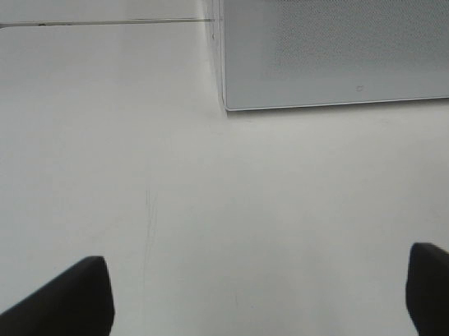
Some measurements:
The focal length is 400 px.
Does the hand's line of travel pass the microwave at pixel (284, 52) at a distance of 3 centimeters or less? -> no
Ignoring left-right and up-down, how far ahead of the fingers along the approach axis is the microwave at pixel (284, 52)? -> Something like 386 millimeters.
